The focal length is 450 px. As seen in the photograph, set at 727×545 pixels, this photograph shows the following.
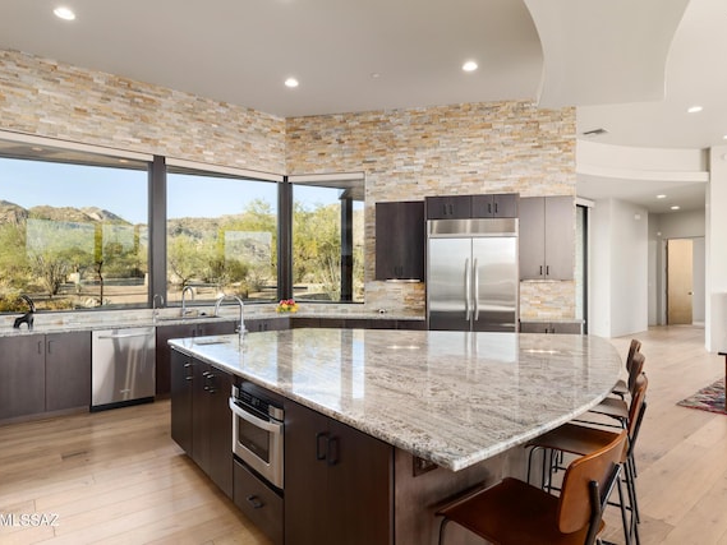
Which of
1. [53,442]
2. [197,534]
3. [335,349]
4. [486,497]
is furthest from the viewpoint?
[53,442]

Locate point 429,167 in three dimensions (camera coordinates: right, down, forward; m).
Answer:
(0.89, -1.40, 6.02)

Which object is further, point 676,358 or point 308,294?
point 676,358

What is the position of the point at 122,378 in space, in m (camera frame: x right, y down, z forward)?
(-2.47, 1.09, 4.56)

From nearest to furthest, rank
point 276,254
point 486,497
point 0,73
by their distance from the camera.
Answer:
point 486,497 → point 0,73 → point 276,254

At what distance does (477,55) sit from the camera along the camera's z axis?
4625 mm

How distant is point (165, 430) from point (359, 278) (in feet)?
10.6

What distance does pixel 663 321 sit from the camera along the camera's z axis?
12856 mm

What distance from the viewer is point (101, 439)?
3688mm

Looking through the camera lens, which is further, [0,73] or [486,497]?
[0,73]

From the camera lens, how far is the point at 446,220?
5505 millimetres

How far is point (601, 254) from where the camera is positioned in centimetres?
1005

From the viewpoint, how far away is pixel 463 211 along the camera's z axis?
5.48 m

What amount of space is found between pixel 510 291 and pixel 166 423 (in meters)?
3.92

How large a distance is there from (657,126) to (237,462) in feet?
25.6

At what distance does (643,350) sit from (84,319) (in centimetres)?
916

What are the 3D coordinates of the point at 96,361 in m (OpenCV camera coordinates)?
(-2.65, 0.89, 4.41)

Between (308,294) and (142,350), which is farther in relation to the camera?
(308,294)

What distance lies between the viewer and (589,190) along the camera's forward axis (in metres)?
9.32

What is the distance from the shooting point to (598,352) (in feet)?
9.38

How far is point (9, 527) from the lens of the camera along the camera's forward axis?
2.40 meters

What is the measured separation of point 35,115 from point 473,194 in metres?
4.90

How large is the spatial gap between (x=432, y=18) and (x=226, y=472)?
3.94 m
